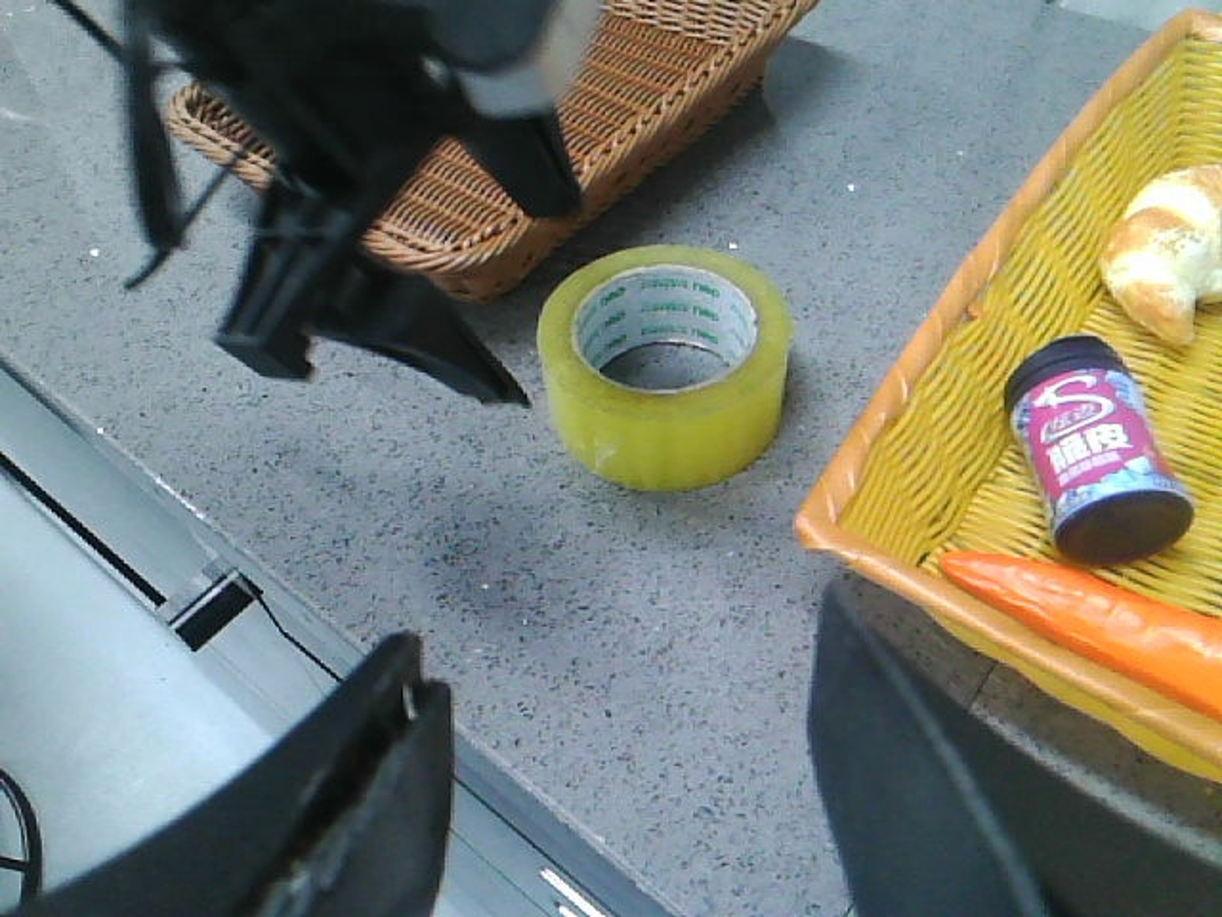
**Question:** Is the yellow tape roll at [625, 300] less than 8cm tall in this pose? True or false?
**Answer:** true

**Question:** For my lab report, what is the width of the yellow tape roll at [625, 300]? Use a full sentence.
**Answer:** For the yellow tape roll at [625, 300], the width is 10.2cm.

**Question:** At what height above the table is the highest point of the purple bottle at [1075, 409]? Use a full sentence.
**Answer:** The top of the purple bottle at [1075, 409] is 5.8cm above the table.

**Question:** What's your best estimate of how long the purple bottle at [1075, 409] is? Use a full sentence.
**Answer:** Based on the photo, the length of the purple bottle at [1075, 409] is estimated at 8.7cm.

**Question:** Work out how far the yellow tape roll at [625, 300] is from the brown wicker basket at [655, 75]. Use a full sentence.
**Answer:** The yellow tape roll at [625, 300] and the brown wicker basket at [655, 75] are 24.2cm apart.

